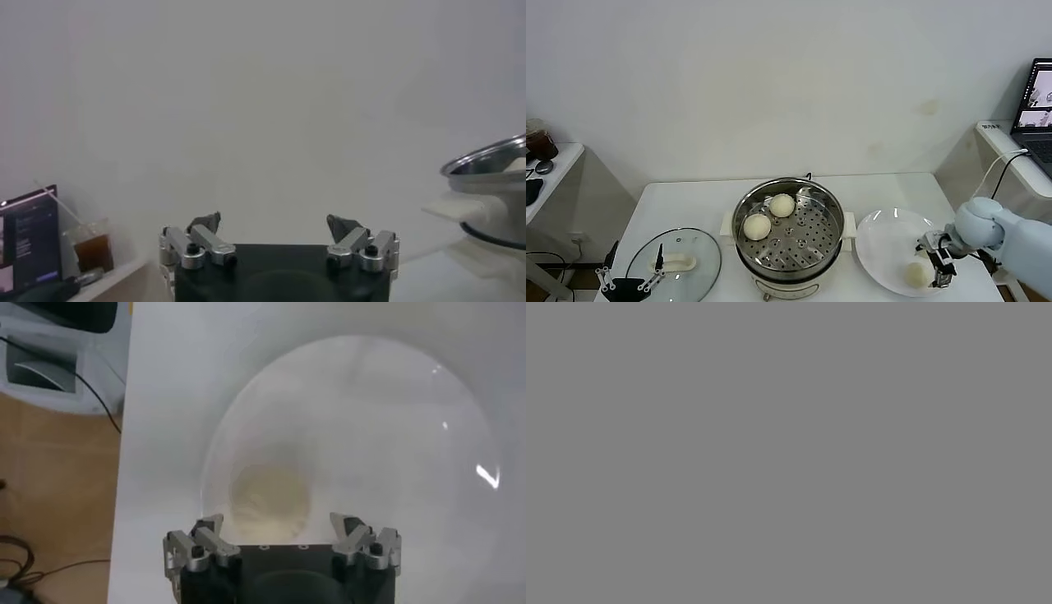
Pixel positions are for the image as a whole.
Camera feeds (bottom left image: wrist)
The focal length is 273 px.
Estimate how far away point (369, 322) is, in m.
0.279
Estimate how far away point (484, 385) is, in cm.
29.5
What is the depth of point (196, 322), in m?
0.265
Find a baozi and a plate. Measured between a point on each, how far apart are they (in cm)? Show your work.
Baozi: pixel (270, 497), depth ≈ 27.3 cm
Plate: pixel (395, 425), depth ≈ 27.9 cm
Difference across the image ≈ 14.7 cm
Depth difference = 27.9 − 27.3 = 0.6 cm
Straight-line distance = √(difference across the image² + depth difference²) = √(14.7² + 0.6²) = 14.7 cm
